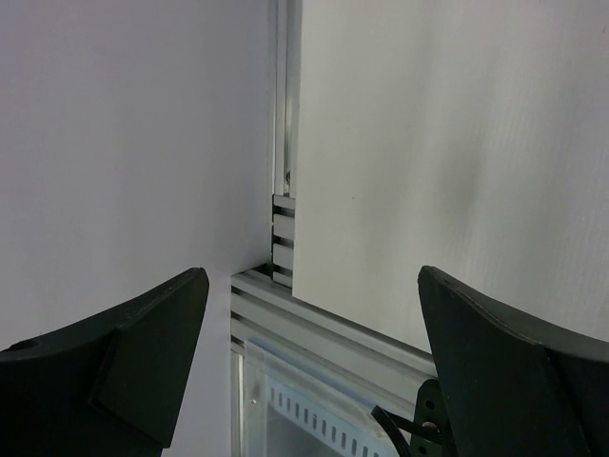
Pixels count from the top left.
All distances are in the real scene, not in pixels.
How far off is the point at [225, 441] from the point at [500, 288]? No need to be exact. 15 inches
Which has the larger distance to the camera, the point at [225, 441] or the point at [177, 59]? The point at [225, 441]
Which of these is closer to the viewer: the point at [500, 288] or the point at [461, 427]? The point at [461, 427]
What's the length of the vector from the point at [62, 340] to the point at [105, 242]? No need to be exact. 9 inches
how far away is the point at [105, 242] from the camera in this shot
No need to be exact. 11 inches
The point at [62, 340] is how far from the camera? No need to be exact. 3 inches
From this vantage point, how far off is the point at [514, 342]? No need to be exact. 3 inches
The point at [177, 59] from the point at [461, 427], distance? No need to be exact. 12 inches
